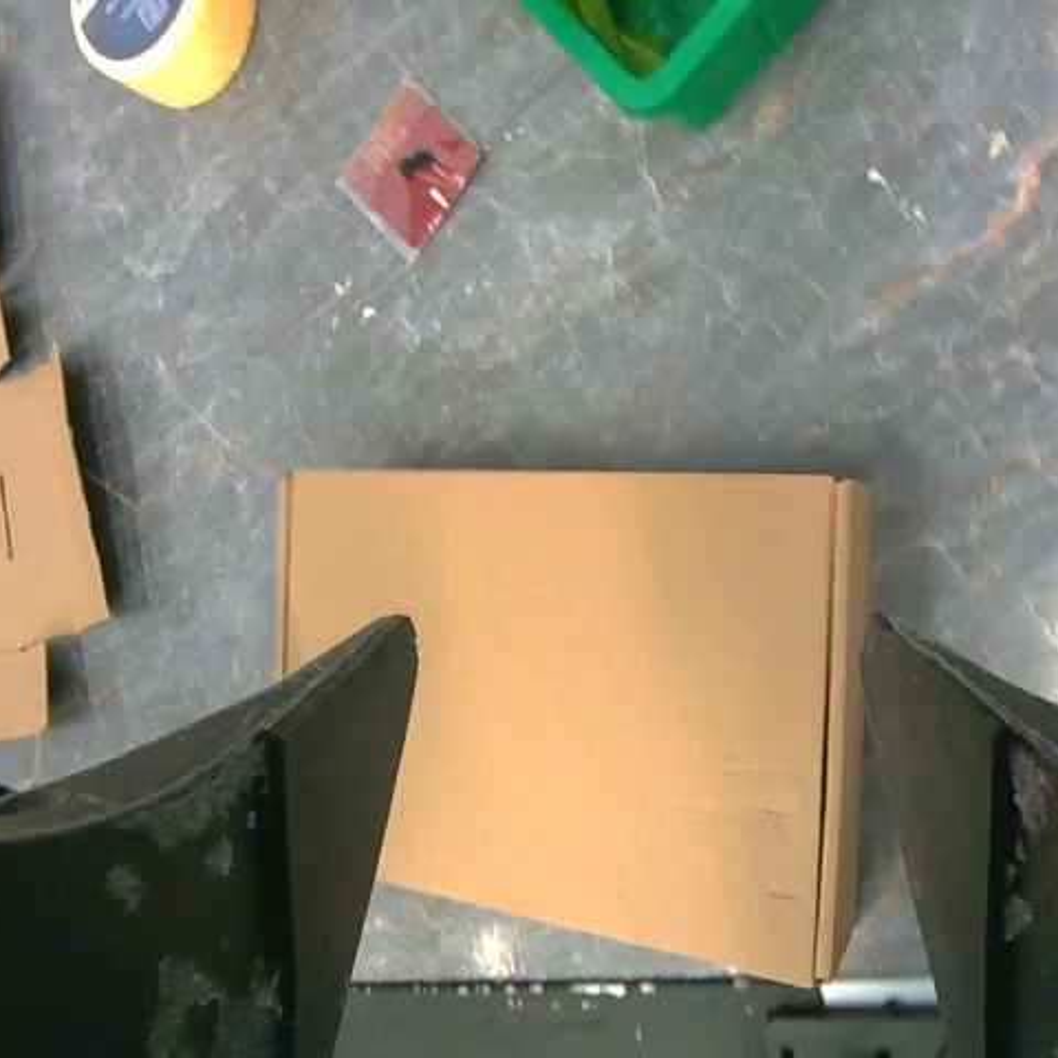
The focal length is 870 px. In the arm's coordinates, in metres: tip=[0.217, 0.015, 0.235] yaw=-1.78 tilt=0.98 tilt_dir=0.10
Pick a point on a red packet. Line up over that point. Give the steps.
Red packet: at (415, 164)
Spot straight below the gripper: (833, 594)
Offset right in the picture ≈ -0.223 m
Offset up in the picture ≈ 0.218 m
Picture right, in the arm's axes = (cos(yaw), sin(yaw)) = (cos(-1.78), sin(-1.78)) = (-0.208, -0.978)
Picture up, in the arm's axes = (-sin(yaw), cos(yaw)) = (0.978, -0.208)
Move = offset right × picture right + offset up × picture up = -0.223 × (-0.208, -0.978) + 0.218 × (0.978, -0.208) = (0.260, 0.173) m
New position = tip + move = (0.217, 0.015) + (0.260, 0.173) = (0.477, 0.188) m
Length of the move = √(0.260² + 0.173²) = 0.312 m
Already lined up (within 0.02 m)? 0.312 ≥ 0.02, so no
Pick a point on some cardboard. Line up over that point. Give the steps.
Cardboard: at (635, 754)
Spot straight below the gripper: (833, 594)
Offset right in the picture ≈ -0.076 m
Offset up in the picture ≈ -0.061 m
Picture right, in the arm's axes = (cos(yaw), sin(yaw)) = (cos(-1.78), sin(-1.78)) = (-0.208, -0.978)
Picture up, in the arm's axes = (-sin(yaw), cos(yaw)) = (0.978, -0.208)
Move = offset right × picture right + offset up × picture up = -0.076 × (-0.208, -0.978) + (-0.061) × (0.978, -0.208) = (-0.044, 0.087) m
New position = tip + move = (0.217, 0.015) + (-0.044, 0.087) = (0.173, 0.102) m
Length of the move = √((-0.044)² + 0.087²) = 0.097 m
Already lined up (within 0.02 m)? 0.097 ≥ 0.02, so no
